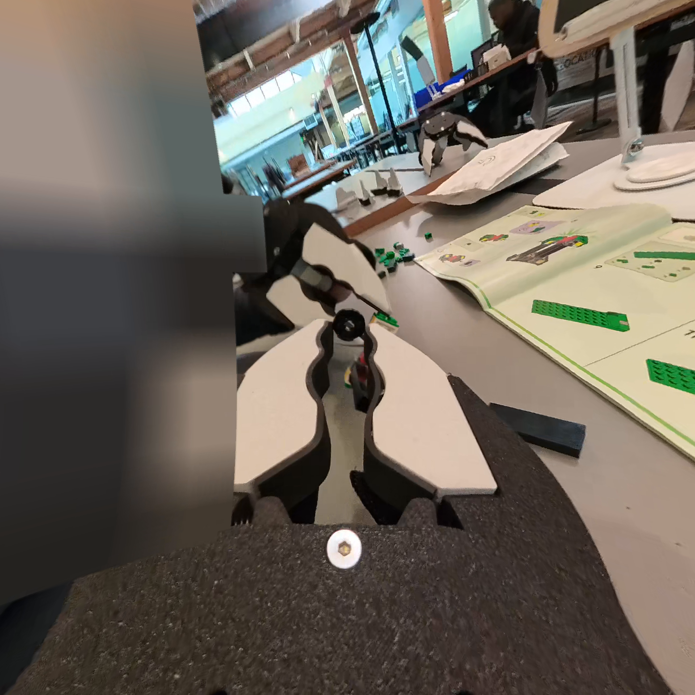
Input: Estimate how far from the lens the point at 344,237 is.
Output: The estimated depth of the point at 344,237 from the camera is 204 millimeters.
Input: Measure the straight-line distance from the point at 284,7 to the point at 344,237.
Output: The direct distance between the point at 284,7 and the point at 344,237 works out to 5664 millimeters.
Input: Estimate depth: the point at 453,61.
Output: The point at 453,61 lies at roughly 4846 millimeters from the camera.
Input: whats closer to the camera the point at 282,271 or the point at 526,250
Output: The point at 282,271 and the point at 526,250 differ in depth, and the closer of them is the point at 282,271.
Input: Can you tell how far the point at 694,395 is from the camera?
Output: From the lens, the point at 694,395 is about 148 millimeters away.
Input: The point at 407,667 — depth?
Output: In camera coordinates, the point at 407,667 has a depth of 38 millimeters.
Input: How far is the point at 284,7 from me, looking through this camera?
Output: The range from the camera to the point at 284,7 is 3772 millimeters.
